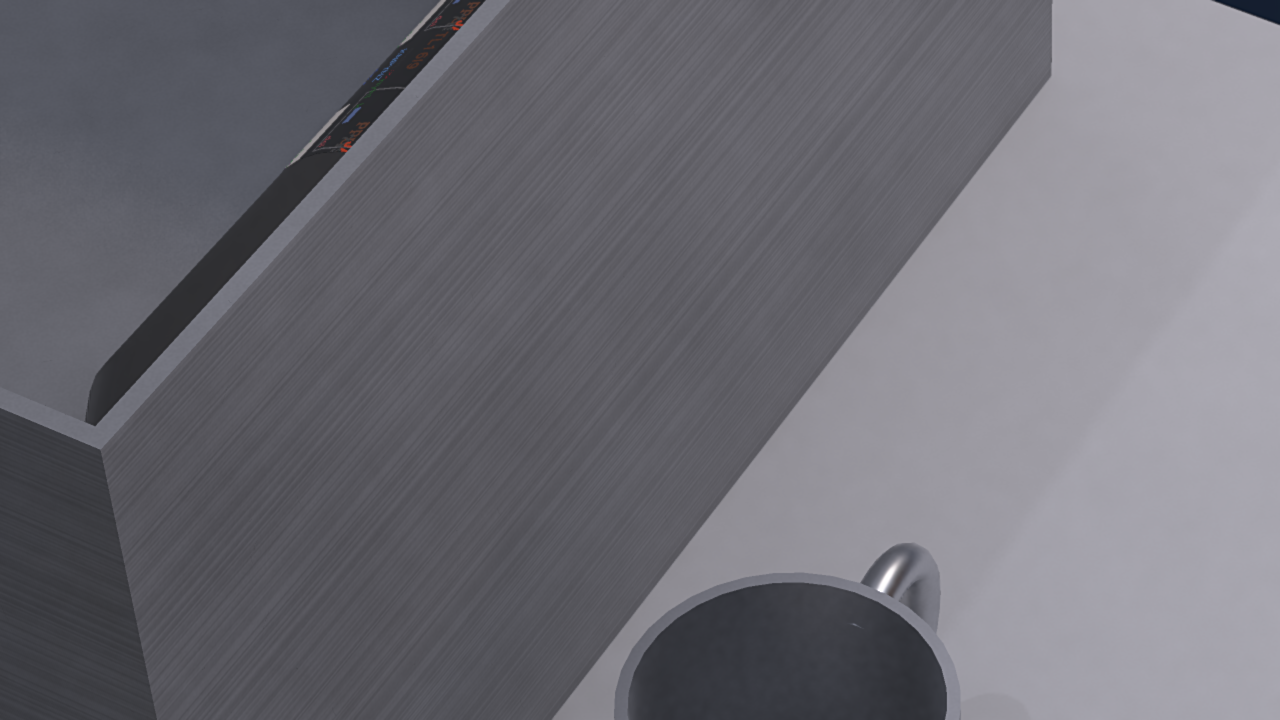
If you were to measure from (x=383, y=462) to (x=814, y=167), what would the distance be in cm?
19.7

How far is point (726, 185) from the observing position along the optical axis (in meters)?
1.072

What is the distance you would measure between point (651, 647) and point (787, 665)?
0.144 feet

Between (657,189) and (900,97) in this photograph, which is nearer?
(657,189)

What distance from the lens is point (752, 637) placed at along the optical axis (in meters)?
1.022

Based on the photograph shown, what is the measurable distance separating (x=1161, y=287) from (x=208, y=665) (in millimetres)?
355

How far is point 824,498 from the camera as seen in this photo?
3.725 feet

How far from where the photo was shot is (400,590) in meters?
0.990

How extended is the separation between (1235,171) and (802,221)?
152 mm

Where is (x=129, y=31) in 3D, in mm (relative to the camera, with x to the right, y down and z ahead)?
(-146, -94, 1276)

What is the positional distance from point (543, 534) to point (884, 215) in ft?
0.554

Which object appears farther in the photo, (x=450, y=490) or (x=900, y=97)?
(x=900, y=97)

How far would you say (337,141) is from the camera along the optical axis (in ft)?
3.651

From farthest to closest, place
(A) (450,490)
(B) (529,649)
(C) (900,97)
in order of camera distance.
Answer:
(C) (900,97)
(B) (529,649)
(A) (450,490)

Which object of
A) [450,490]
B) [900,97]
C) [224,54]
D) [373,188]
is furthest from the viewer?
[224,54]

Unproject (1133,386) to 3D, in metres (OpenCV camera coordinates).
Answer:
(0.128, 0.007, 1.157)

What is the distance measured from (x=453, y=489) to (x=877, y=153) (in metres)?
0.202

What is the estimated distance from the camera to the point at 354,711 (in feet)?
3.249

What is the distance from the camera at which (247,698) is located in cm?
94.3

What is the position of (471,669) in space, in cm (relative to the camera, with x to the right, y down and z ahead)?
(-3.9, 7.2, 103.7)

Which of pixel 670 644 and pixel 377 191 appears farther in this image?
pixel 670 644

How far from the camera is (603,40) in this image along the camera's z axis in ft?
3.237

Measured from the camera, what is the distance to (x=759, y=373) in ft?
3.708
